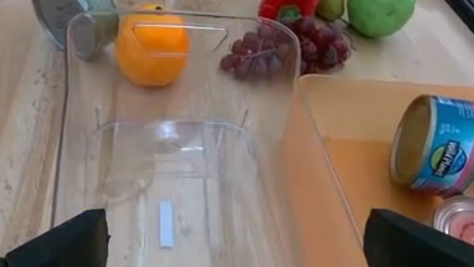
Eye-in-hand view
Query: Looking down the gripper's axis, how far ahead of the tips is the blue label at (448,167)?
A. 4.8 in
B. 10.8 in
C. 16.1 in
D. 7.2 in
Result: D.
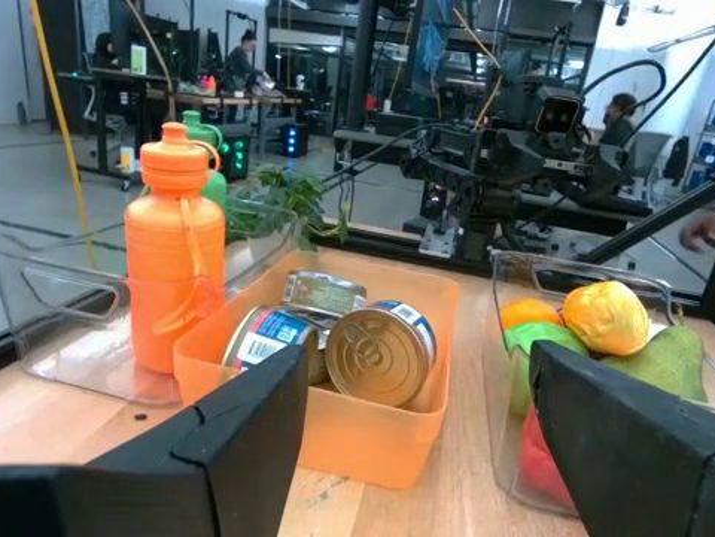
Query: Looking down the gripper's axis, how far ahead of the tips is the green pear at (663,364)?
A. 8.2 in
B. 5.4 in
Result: A.
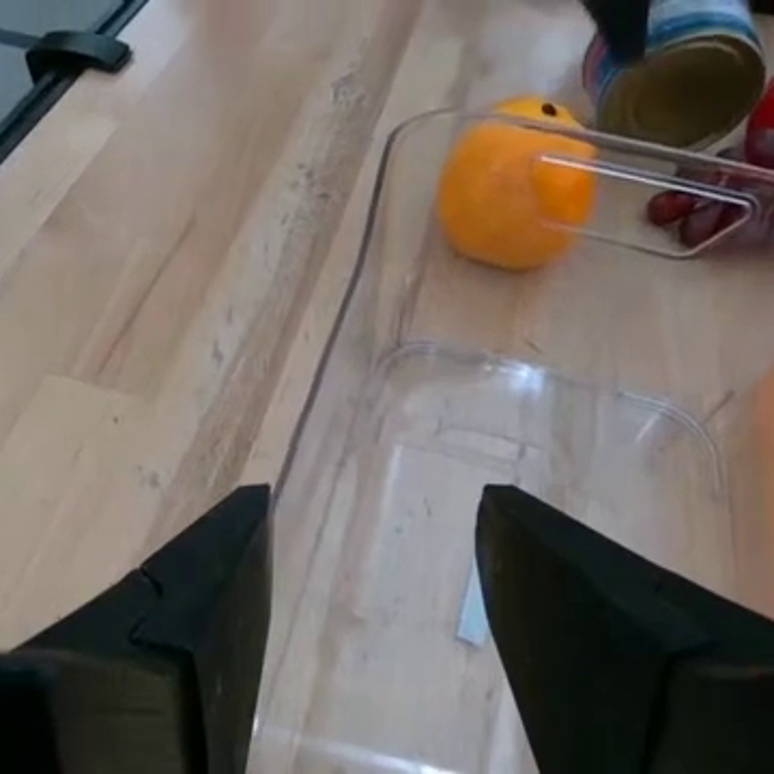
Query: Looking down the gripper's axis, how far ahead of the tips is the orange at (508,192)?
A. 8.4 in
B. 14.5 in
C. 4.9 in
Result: A.
